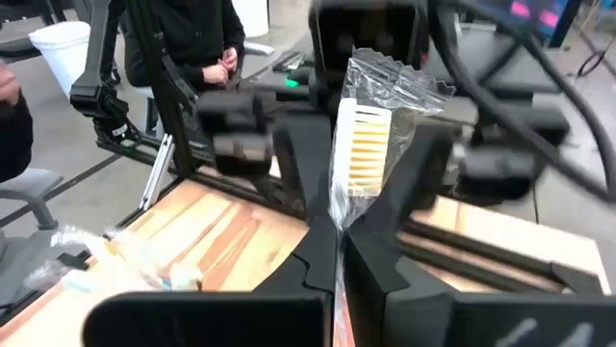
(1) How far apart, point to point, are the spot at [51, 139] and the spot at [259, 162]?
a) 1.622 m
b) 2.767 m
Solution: b) 2.767 m
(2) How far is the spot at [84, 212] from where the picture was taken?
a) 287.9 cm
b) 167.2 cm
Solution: b) 167.2 cm
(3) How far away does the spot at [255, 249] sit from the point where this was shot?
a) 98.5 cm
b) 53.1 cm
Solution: b) 53.1 cm
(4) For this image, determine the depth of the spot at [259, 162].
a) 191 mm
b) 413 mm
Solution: a) 191 mm
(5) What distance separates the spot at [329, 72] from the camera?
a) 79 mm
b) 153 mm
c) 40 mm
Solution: b) 153 mm
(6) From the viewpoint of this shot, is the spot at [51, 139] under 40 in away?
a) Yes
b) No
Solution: b) No
